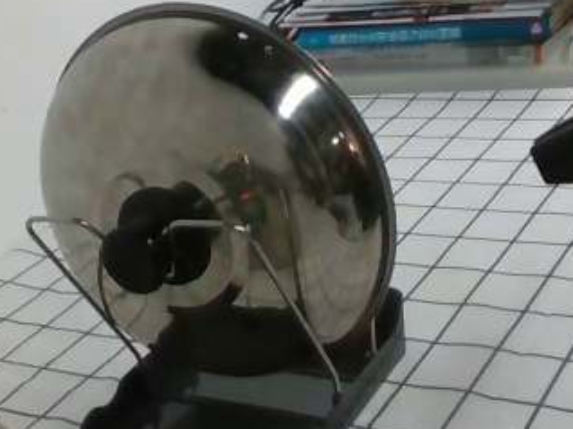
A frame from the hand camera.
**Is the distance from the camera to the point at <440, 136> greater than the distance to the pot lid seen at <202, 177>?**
yes

